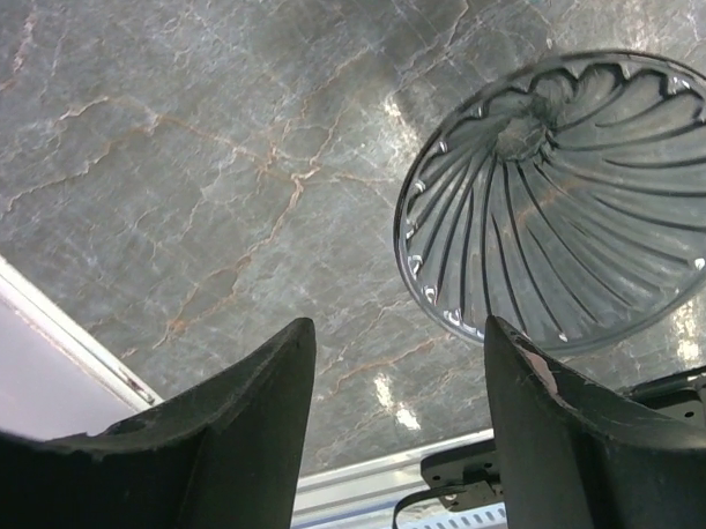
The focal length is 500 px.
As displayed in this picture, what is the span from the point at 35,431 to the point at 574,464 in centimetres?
38.5

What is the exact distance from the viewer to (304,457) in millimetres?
376

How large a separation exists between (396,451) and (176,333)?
177 mm

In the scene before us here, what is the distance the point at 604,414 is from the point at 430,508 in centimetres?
36.9

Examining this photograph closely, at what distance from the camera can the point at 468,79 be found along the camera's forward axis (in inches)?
8.03

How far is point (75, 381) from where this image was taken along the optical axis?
34.8 centimetres

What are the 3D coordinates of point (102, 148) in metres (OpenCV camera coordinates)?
(-0.112, -0.052, 0.237)

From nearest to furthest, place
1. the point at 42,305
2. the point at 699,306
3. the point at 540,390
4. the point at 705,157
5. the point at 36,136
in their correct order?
the point at 540,390 < the point at 705,157 < the point at 36,136 < the point at 699,306 < the point at 42,305

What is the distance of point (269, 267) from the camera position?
10.67 inches

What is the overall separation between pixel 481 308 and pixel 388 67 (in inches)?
5.37

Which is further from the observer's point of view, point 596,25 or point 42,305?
point 42,305

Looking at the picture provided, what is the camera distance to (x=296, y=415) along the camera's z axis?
4.69 inches

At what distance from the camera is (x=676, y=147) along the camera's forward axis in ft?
0.686

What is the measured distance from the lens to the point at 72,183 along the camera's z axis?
0.249 meters

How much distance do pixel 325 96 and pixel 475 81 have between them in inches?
2.50

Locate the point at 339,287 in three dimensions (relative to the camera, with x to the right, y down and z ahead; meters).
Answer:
(-0.007, 0.012, 0.276)

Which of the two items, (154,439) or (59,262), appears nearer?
(154,439)

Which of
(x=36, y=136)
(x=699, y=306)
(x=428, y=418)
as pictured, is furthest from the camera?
(x=428, y=418)

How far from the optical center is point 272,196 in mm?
245

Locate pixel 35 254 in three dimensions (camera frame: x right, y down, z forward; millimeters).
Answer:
(-165, -5, 277)

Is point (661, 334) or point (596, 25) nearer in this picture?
point (596, 25)

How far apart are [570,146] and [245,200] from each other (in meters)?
0.154

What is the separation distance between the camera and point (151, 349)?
31.5 centimetres
